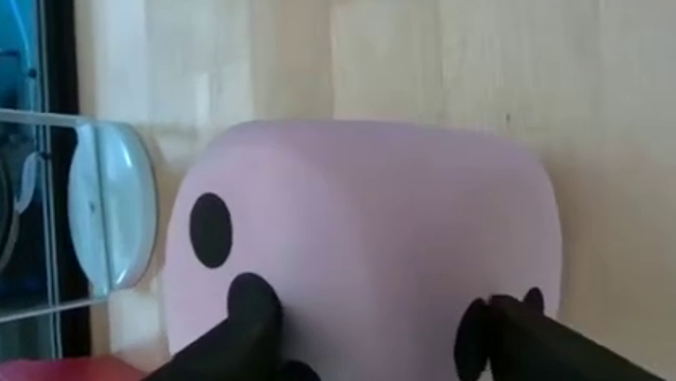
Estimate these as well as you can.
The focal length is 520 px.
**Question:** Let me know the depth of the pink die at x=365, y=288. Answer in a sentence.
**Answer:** The pink die at x=365, y=288 sits 3.4 inches from the camera.

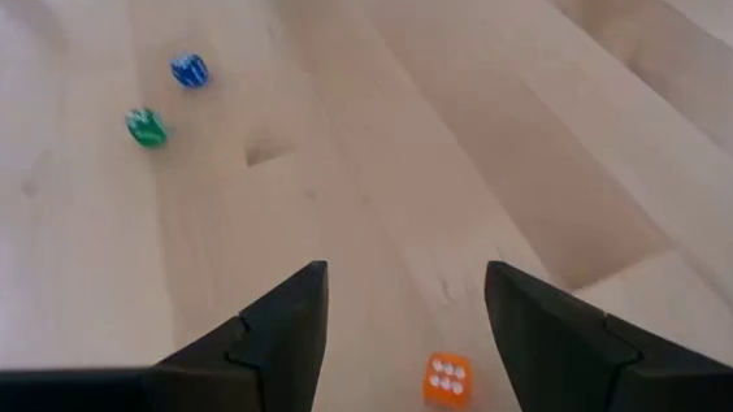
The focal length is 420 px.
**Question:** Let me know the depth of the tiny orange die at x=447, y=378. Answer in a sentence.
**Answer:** The tiny orange die at x=447, y=378 sits 5.4 inches from the camera.

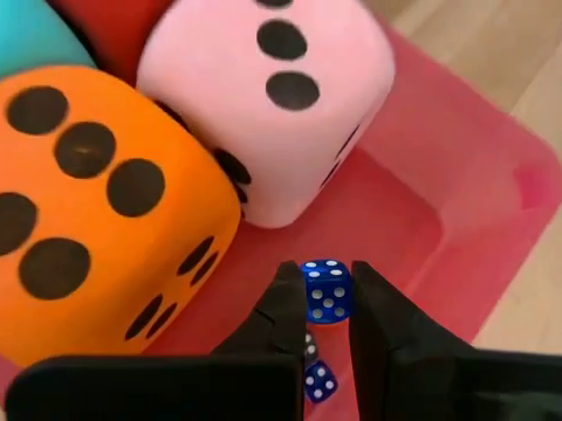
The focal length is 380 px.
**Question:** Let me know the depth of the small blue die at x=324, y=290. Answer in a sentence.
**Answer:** The small blue die at x=324, y=290 sits 3.7 inches from the camera.

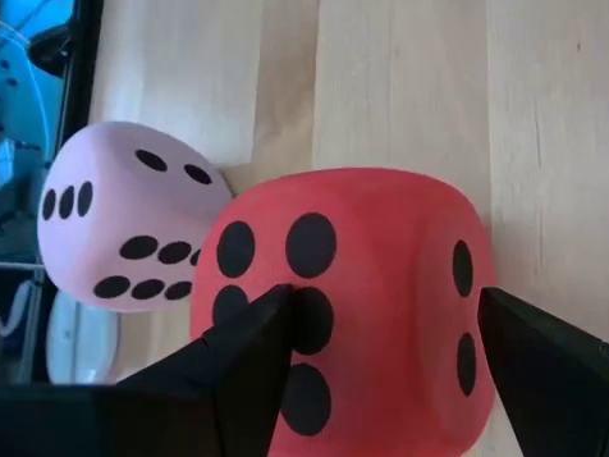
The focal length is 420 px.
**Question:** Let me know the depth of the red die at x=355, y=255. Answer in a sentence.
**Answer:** The red die at x=355, y=255 sits 3.7 inches from the camera.

